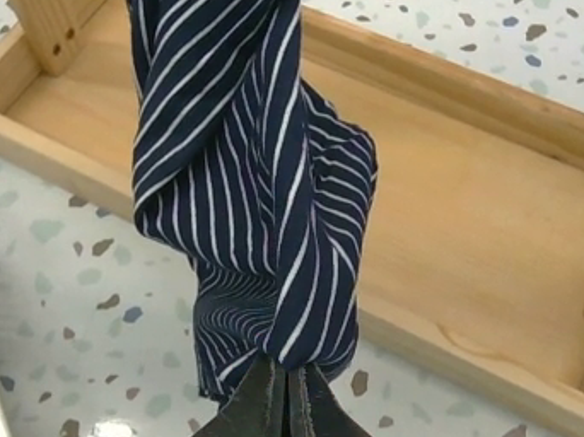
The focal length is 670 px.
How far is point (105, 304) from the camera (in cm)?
53.0
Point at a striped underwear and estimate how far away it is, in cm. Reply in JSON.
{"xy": [239, 123], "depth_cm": 18.0}
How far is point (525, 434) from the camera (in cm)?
47.9
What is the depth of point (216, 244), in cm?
18.5
